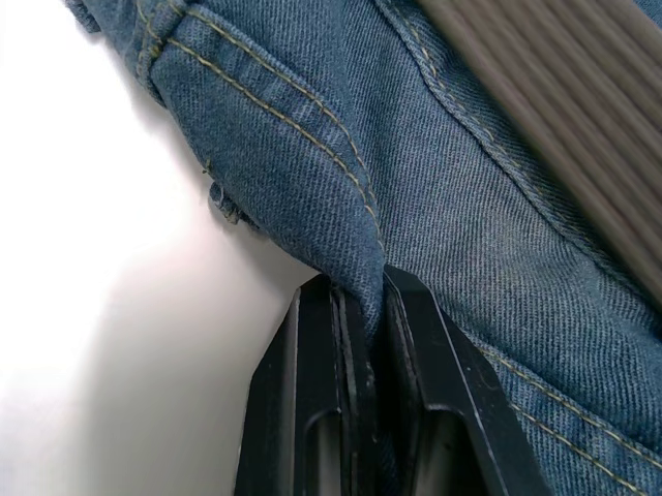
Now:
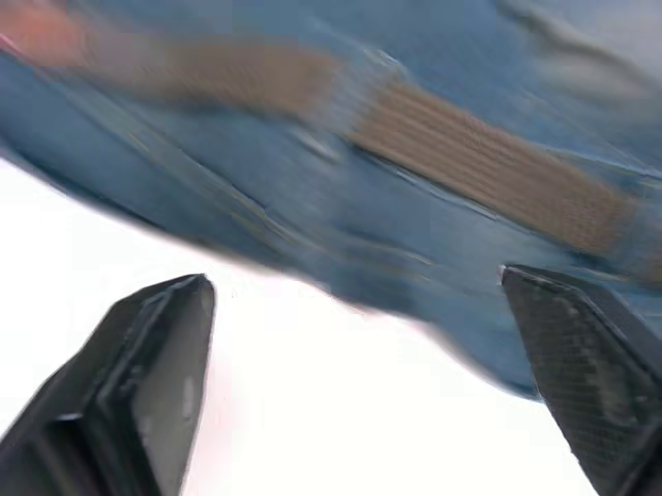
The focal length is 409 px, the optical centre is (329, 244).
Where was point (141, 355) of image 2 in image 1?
on the gripper
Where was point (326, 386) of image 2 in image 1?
out of view
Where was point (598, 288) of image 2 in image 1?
on the gripper
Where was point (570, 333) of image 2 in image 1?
on the gripper
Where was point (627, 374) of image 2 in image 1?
on the gripper
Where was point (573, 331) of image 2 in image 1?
on the gripper
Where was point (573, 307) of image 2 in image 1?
on the gripper
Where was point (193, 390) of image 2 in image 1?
on the gripper
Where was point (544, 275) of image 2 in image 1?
on the gripper
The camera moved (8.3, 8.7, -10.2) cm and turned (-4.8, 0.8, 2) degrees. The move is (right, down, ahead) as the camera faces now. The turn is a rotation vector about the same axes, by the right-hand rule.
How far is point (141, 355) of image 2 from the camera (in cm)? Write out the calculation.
In image 1: it moves with the camera, so can't triangulate
Depth by eye ~ 6.2 cm
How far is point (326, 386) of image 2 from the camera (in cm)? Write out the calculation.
In image 1: out of view, so can't triangulate
Depth by eye ~ 19.2 cm
